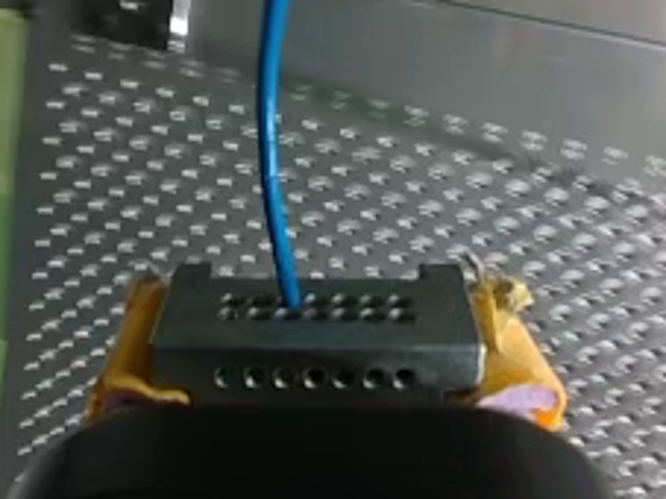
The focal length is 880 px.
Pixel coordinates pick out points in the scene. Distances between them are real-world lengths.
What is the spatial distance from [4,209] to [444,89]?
27.6 centimetres

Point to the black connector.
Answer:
(309, 330)

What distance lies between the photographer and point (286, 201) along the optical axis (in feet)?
1.650

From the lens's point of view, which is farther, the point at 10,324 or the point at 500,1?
the point at 10,324

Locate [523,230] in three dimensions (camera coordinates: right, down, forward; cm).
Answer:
(10.3, -1.0, 48.1)

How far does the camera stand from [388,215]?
1.618 ft

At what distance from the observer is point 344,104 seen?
0.481 meters

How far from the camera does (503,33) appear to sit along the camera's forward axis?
0.455m

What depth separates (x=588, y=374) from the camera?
0.499 m

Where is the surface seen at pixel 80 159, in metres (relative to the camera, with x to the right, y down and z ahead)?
(-0.148, -0.053, 0.520)

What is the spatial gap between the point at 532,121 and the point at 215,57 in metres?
0.174

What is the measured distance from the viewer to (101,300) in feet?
1.789

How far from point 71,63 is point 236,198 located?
0.119 meters

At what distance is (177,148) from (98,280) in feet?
0.331

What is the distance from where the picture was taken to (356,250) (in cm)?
50.4

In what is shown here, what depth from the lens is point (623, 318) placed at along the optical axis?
486 mm
